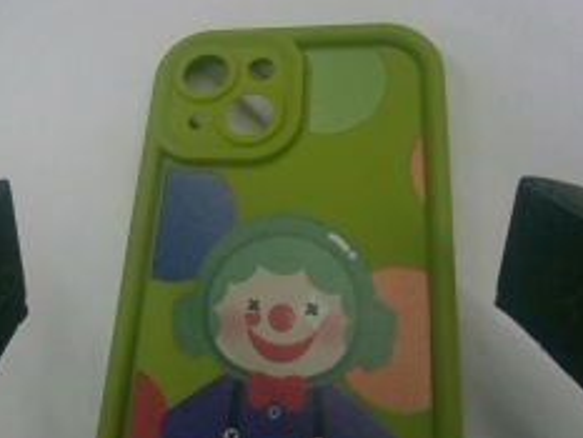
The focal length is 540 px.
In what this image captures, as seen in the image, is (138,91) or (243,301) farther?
(138,91)

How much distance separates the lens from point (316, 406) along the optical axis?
11.7cm

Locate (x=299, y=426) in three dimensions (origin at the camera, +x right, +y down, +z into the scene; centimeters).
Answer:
(0.1, 4.4, 11.5)

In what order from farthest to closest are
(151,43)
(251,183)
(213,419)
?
(151,43) > (251,183) > (213,419)

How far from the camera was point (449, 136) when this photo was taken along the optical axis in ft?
0.474

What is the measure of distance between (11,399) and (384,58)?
0.426 ft

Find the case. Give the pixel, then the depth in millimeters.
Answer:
(281,291), 126 millimeters

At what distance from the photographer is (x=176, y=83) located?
14.7 centimetres

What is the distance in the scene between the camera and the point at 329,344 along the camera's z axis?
122 mm

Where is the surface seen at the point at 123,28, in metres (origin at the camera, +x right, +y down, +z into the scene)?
(-0.053, -0.060, 0.166)

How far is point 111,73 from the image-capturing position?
0.160 m

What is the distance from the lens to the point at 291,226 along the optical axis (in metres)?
0.132

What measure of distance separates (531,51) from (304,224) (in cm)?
7.7

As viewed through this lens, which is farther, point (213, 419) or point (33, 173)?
point (33, 173)

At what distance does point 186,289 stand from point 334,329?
0.116 ft

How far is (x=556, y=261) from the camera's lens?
0.089 meters

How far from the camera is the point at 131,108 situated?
6.10 inches
